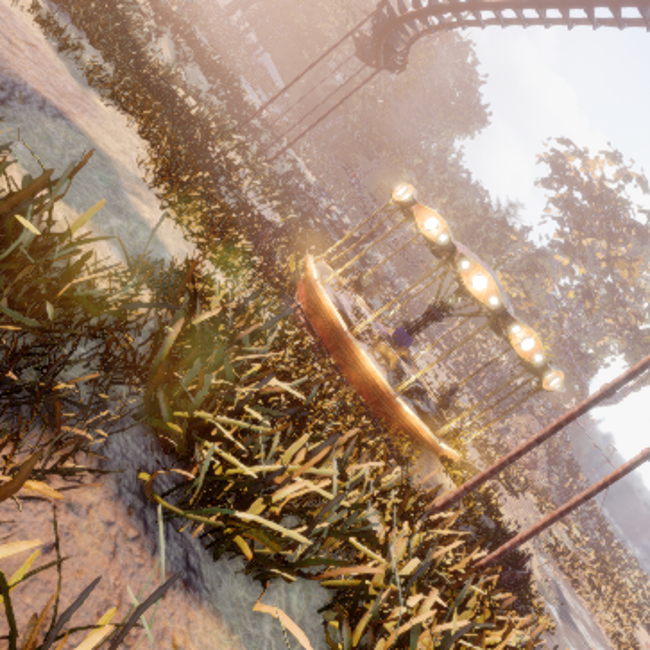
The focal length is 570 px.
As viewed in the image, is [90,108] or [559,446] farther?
[559,446]

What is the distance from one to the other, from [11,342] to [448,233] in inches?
473

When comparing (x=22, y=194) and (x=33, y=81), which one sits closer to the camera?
(x=22, y=194)

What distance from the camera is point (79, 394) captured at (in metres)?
4.57

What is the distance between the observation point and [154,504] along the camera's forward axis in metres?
4.66

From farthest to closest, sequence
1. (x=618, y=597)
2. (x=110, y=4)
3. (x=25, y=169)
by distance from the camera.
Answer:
(x=618, y=597)
(x=110, y=4)
(x=25, y=169)

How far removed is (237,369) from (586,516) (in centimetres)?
6148

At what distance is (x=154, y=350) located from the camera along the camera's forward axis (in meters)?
5.70

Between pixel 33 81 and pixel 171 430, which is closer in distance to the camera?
pixel 171 430

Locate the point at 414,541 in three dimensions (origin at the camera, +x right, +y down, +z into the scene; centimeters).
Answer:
(127, 299, 831)

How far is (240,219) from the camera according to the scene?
19529 millimetres

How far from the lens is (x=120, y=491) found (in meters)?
4.43

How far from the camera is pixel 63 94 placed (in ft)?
28.9

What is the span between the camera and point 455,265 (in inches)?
572

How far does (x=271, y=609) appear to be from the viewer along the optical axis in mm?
4506

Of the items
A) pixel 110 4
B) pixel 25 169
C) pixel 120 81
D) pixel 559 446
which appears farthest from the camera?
pixel 559 446

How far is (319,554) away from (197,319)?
9.33ft

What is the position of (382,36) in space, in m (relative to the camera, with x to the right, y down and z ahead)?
(2.56, -12.86, 24.33)

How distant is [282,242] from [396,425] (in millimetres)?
10568

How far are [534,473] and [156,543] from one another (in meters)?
55.3

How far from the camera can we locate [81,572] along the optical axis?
370 cm

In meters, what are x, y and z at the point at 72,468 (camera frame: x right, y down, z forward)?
(-1.61, 0.89, 3.79)

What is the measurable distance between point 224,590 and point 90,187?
526cm
